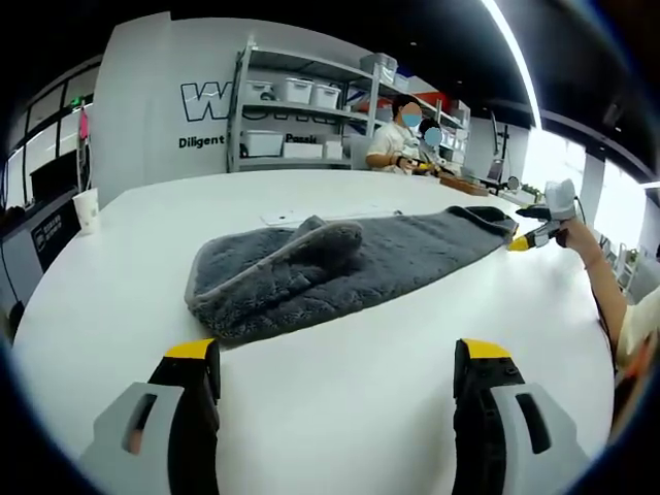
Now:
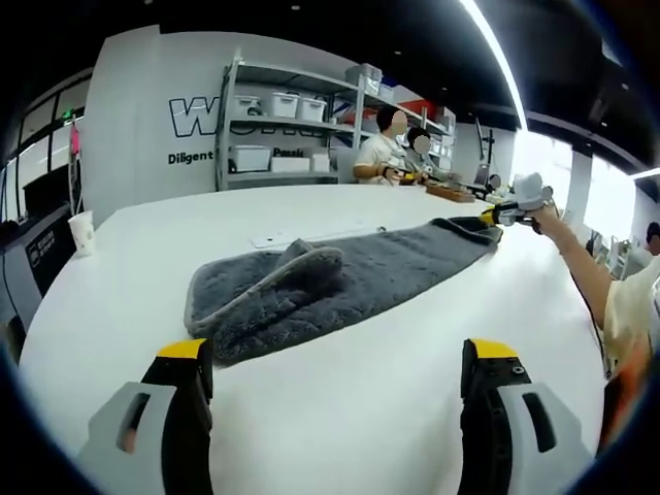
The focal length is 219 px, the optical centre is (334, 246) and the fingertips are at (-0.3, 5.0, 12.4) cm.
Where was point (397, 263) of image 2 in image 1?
[415, 246]
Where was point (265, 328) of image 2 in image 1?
[275, 306]
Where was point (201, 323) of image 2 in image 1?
[203, 297]
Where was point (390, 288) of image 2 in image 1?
[410, 270]
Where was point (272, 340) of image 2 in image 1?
[283, 320]
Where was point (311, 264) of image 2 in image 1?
[330, 237]
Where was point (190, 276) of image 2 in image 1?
[195, 252]
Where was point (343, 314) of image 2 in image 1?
[363, 294]
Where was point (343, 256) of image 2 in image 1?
[362, 232]
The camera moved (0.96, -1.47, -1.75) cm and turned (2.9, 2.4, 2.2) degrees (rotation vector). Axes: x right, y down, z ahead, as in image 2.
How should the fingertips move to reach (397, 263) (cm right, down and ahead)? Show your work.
In image 1: (415, 246)
Lens distortion: small
With the camera's turn undone = (415, 246) rotated by (-2.9, -2.4, -2.2) degrees = (405, 254)
Disparity in y = 254 - 263 = -9 px, too small to triangulate
Depth ≈ 32.3 cm
Right of the camera ≈ 9.7 cm
Down from the camera ≈ 2.5 cm
From the fingertips = (right, down, depth) - fingertips = (9.7, 2.5, 32.3) - (-0.3, 5.0, 12.4) = (10.0, -2.5, 19.9) cm
Between the fingers? no
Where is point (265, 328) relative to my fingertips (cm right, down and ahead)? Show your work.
In image 1: (275, 306)
Lens distortion: small
With the camera's turn undone = (275, 306) rotated by (-2.9, -2.4, -2.2) degrees = (267, 321)
Disparity in y = 321 - 328 = -7 px, too small to triangulate
Depth ≈ 17.0 cm
Right of the camera ≈ -5.8 cm
Down from the camera ≈ 6.9 cm
From the fingertips = (right, down, depth) - fingertips = (-5.8, 6.9, 17.0) - (-0.3, 5.0, 12.4) = (-5.5, 1.9, 4.6) cm
Between the fingers? no
